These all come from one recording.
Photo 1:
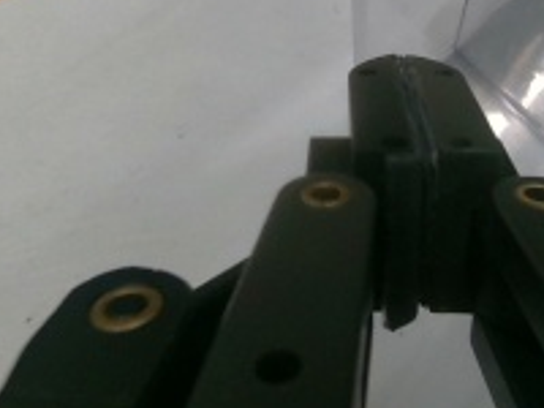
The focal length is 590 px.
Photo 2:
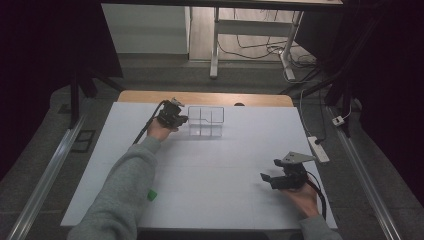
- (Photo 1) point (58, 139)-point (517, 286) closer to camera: Point (517, 286).
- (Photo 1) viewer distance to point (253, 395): 2.1 inches.
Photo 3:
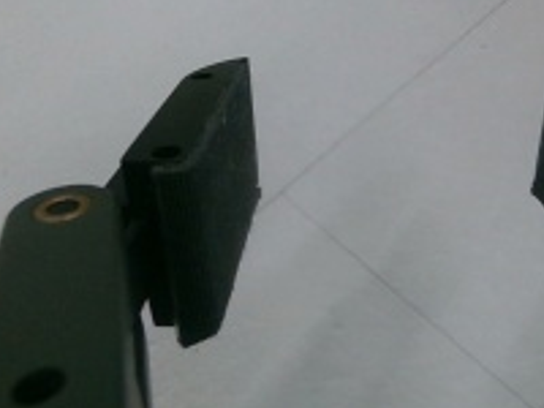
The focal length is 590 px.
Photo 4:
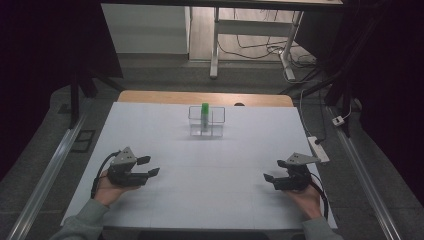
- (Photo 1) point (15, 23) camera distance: 7.7 inches.
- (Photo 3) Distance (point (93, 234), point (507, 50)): 7.0 inches.
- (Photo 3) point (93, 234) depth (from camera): 3.0 inches.
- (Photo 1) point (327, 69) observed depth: 6.9 inches.
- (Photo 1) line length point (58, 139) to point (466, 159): 5.2 inches.
